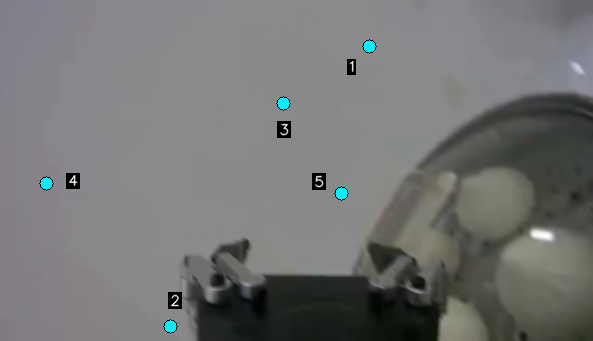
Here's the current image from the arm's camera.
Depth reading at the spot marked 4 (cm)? Roughly 53.2 centimeters
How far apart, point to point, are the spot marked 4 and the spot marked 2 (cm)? Roughly 33.4 centimeters
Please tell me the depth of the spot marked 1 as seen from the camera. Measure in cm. Roughly 58.1 centimeters
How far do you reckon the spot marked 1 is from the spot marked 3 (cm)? Roughly 19.9 centimeters
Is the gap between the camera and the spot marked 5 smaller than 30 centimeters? Nope
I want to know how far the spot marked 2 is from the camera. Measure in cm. Roughly 54.3 centimeters
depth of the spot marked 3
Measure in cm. Roughly 56.3 centimeters
